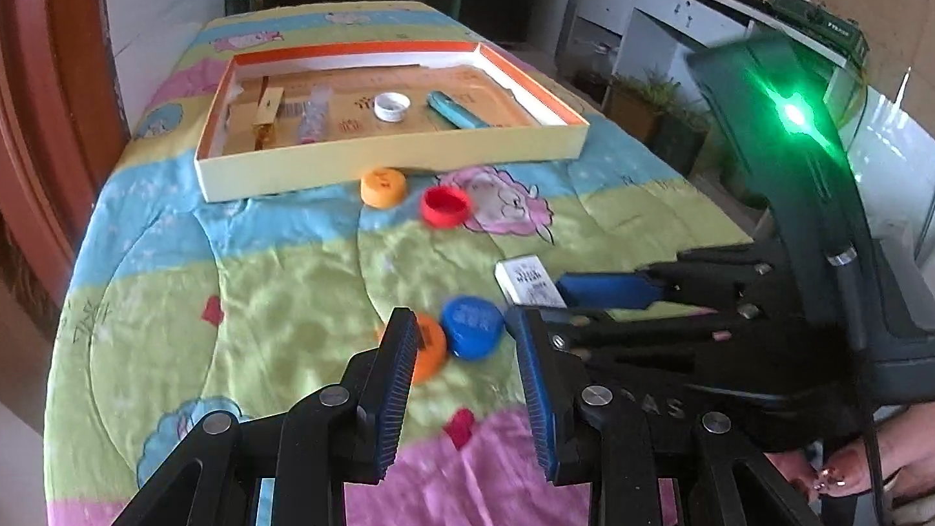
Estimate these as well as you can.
lens-to-orange cap near (385, 189) distance ... 24.3 cm
which nearer the blue cap near (471, 322) vs the orange-rimmed box near (557, 136) ... the blue cap
the blue cap near (471, 322) width estimate ... 2.8 cm
the orange cap near (385, 189)_width ... 2.9 cm
